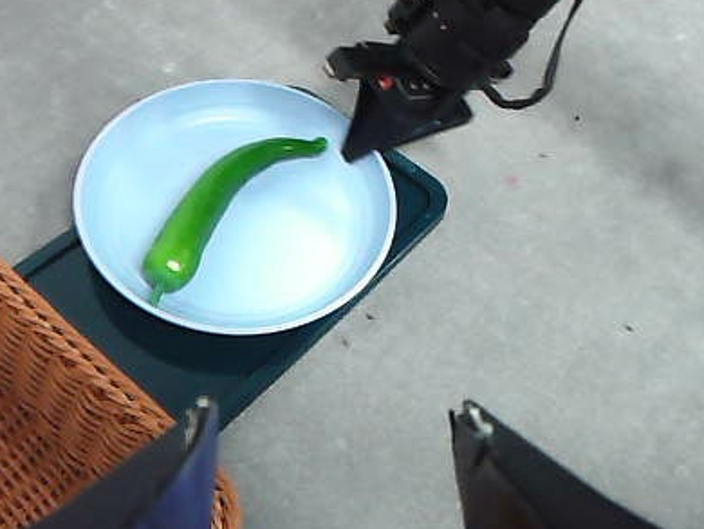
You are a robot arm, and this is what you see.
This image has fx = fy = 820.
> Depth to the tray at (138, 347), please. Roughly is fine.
approximately 48 cm
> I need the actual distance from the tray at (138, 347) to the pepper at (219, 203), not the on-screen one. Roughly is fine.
approximately 11 cm
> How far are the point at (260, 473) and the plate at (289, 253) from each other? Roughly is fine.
approximately 15 cm
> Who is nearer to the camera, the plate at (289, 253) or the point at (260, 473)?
the point at (260, 473)
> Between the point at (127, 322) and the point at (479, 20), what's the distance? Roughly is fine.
approximately 27 cm
